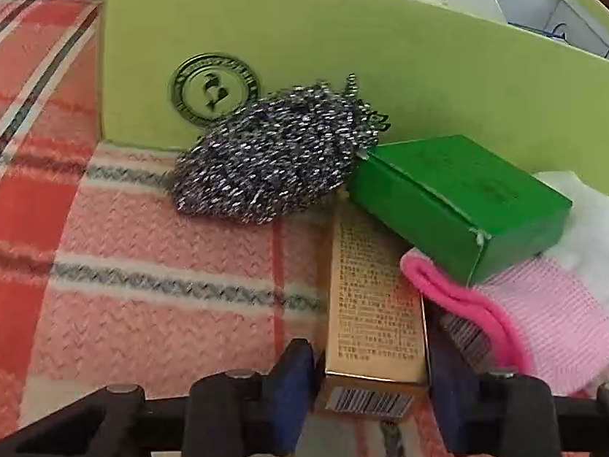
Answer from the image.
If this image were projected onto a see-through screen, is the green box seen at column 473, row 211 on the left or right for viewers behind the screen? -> left
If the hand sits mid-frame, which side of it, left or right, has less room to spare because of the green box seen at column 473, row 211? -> right
